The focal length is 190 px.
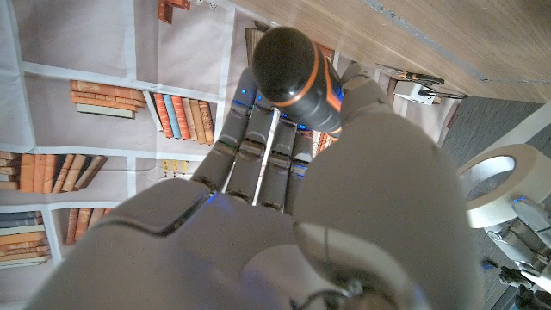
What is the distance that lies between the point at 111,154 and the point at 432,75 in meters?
0.876

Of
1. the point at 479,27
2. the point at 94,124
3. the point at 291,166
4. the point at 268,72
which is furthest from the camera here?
the point at 94,124

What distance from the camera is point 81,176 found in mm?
466

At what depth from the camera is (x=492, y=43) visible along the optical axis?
0.301 metres

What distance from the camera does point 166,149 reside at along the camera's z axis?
503 mm

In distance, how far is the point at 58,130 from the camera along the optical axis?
41.8 centimetres

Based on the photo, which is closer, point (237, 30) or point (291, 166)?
point (291, 166)

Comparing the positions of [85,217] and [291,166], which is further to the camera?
[85,217]

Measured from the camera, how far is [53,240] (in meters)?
0.501

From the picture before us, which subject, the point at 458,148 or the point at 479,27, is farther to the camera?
the point at 458,148

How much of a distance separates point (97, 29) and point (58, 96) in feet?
0.503

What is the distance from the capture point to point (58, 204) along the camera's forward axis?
1.553ft

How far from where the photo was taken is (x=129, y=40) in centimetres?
40.0

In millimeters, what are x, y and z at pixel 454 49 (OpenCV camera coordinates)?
(324, -192, 354)

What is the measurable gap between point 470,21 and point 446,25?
3.0 centimetres

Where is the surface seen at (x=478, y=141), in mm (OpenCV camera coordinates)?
(1455, -135, 1399)

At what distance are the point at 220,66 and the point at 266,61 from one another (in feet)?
1.456

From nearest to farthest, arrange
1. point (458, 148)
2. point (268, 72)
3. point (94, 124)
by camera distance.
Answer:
point (268, 72), point (94, 124), point (458, 148)

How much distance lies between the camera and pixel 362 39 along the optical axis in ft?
1.417

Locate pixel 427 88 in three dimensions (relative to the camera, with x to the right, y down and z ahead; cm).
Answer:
(52.0, -23.8, 67.1)

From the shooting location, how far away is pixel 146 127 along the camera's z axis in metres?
0.471

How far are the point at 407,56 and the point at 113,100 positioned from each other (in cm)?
68.6
